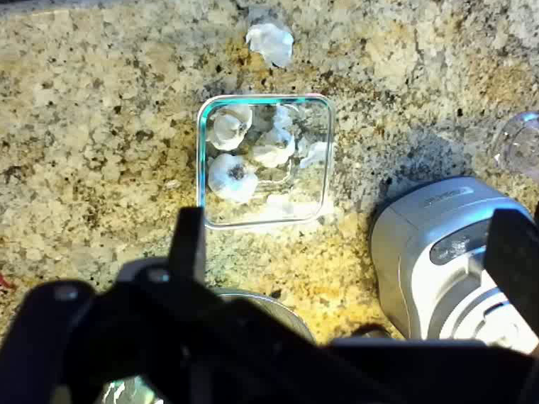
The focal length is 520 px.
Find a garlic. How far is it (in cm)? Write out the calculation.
Pixel: (230, 175)
Endpoints: (208, 172), (257, 184)
Size in pixels = √((257 - 208)² + (184 - 172)²) = 50 px
Actual size ≈ 6.1 cm
Distance from the camera = focal length · actual size / size in pixels = 520 · 6.1 / 50 = 63.4 cm
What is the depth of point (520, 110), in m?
0.759
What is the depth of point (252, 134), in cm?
65.7
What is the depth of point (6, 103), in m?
0.571
